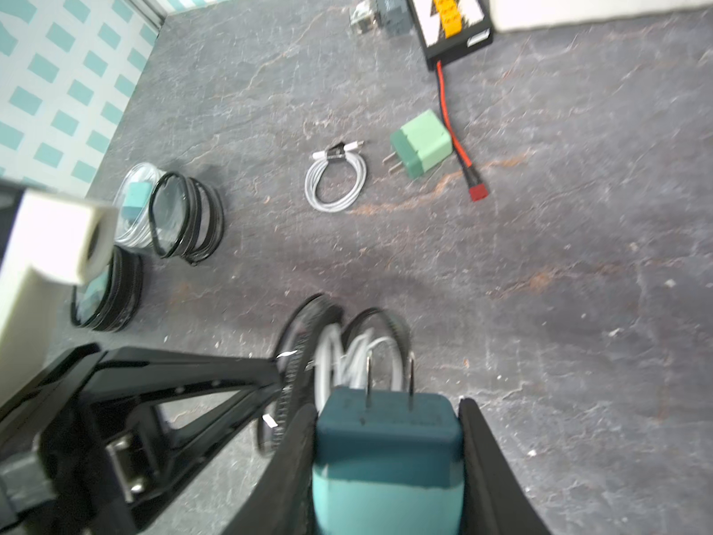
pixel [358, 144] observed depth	30.6 cm
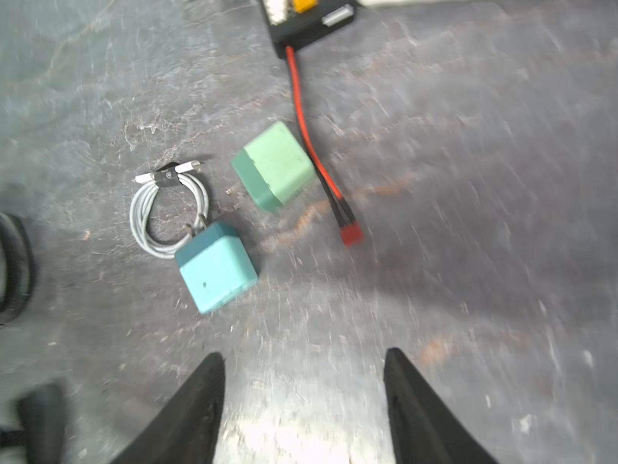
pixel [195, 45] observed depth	23.0 cm
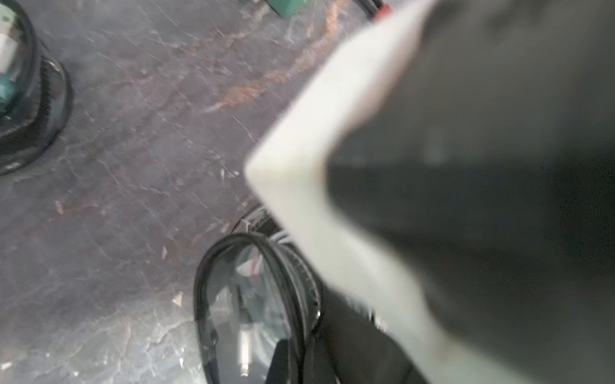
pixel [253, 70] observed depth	17.8 cm
